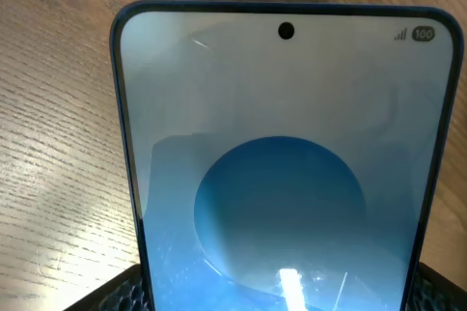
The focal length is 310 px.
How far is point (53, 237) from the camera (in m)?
0.209
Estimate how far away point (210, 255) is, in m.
0.082
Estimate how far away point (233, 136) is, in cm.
7.2
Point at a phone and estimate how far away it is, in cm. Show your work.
Position in the image: (285, 98)
Edge pixels: (128, 173), (436, 173)
Size in the image = 436 − 128 = 308 px
Real size ≈ 7.4 cm
Distance from the camera = focal length × real size / size in the image = 310 × 7.4 / 308 = 7.4 cm
